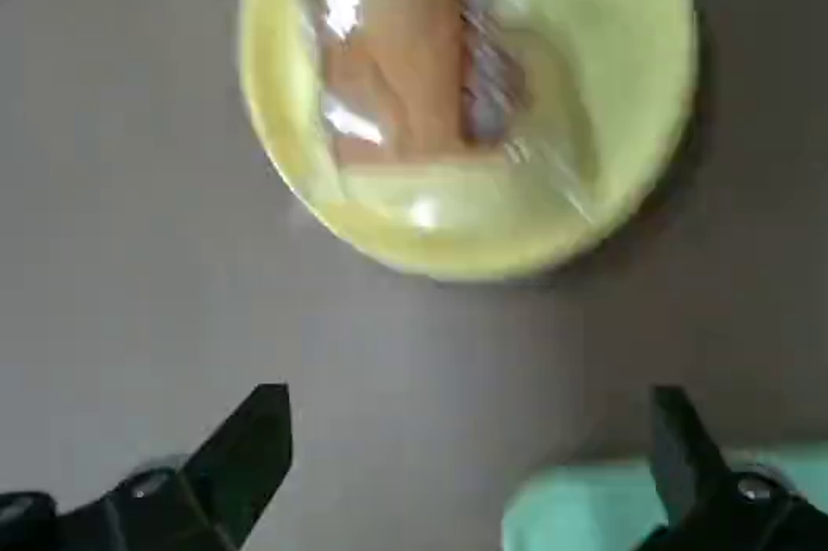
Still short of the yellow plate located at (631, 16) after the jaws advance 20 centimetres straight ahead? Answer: no
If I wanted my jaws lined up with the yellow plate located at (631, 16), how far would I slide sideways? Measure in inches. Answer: To be in line with the yellow plate located at (631, 16), the fingertips should slide 2.3 inches to the right.
